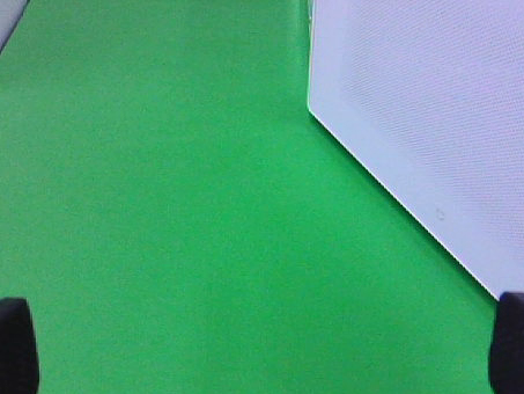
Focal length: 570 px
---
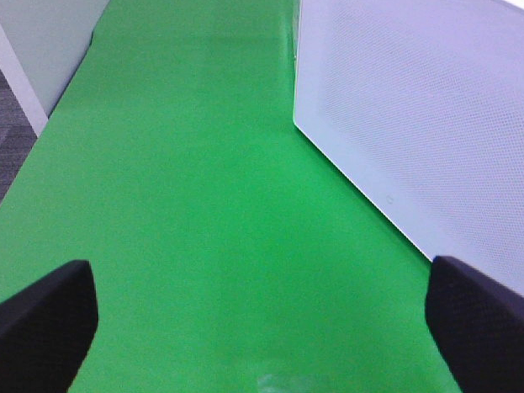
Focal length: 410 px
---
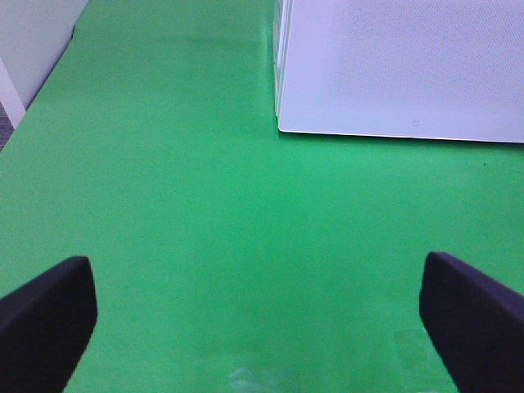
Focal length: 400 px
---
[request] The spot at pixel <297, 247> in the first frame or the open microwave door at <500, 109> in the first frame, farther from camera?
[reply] The spot at pixel <297, 247> in the first frame, I'd say.
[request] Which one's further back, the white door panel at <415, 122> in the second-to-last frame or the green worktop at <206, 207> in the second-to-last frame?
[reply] The green worktop is more distant.
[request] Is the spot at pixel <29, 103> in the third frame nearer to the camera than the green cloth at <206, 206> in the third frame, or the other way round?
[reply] The green cloth at <206, 206> in the third frame is closest.
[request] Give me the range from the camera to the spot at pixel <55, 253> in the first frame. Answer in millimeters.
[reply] The camera is 441 millimeters from the spot at pixel <55, 253> in the first frame.
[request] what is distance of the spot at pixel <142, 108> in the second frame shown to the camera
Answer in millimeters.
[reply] About 572 millimeters.
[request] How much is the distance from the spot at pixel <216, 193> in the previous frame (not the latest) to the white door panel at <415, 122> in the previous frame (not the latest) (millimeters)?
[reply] Best guess: 225 millimeters.
